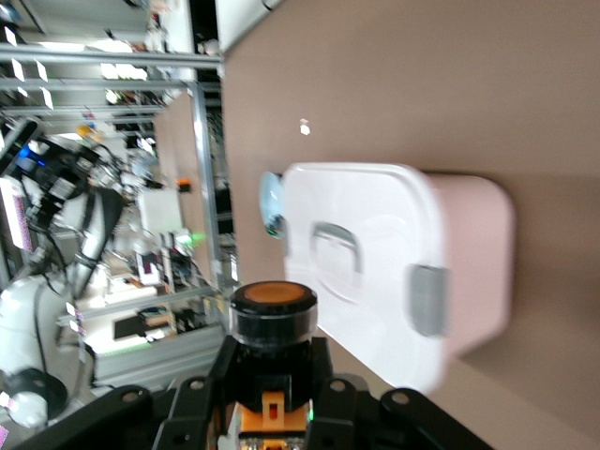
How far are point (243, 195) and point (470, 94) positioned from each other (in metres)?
0.984

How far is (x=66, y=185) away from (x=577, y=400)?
0.792m

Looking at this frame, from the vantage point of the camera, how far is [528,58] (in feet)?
1.176

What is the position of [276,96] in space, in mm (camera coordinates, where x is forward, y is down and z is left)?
(930, -336, 68)

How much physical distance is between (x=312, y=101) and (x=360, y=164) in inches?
17.06

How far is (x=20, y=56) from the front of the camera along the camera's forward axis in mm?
1092

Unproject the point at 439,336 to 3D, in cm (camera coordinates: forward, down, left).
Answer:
(32.2, 9.7, -12.2)

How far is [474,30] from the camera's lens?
406mm

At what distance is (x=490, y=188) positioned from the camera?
386 millimetres

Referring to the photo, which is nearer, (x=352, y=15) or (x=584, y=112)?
(x=584, y=112)

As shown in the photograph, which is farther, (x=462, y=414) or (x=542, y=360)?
(x=462, y=414)

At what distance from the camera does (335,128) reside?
70.1 centimetres

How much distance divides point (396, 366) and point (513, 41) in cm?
35.5

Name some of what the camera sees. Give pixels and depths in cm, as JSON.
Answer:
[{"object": "switch", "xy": [273, 320], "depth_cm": 12.9}]

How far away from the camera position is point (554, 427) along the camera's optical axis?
1.268 ft

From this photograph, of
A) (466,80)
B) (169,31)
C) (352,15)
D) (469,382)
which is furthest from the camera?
(169,31)

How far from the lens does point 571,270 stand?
35.0 centimetres

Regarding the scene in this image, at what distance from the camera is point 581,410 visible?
0.359 metres
